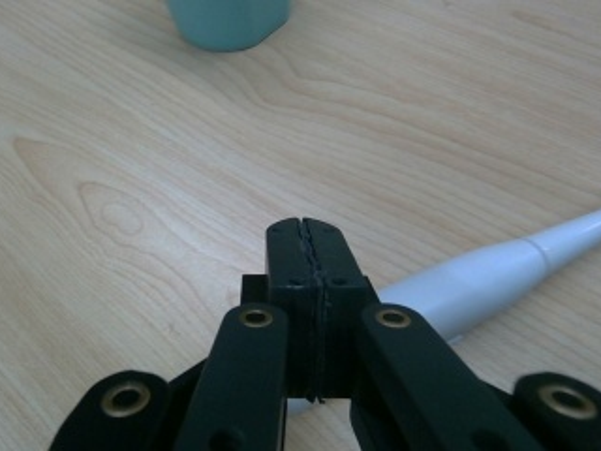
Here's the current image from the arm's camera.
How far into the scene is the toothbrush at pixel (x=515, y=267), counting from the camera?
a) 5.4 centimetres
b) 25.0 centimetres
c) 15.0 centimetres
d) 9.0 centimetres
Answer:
c)
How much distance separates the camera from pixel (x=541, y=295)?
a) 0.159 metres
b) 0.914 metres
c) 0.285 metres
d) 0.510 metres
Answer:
a)
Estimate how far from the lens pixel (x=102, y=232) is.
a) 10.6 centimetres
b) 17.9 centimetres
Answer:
b)
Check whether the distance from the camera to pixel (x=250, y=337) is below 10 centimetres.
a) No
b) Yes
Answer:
b)
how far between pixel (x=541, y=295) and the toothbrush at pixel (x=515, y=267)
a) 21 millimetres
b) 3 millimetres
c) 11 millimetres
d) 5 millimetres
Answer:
a)
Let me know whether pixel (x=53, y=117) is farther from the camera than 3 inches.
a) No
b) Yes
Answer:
b)
